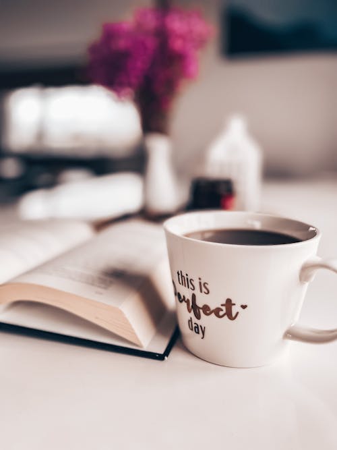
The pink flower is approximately 6.6 inches in width.
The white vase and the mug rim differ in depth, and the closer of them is the mug rim.
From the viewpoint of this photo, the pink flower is 28.5 inches away.
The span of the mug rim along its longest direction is 4.7 inches.
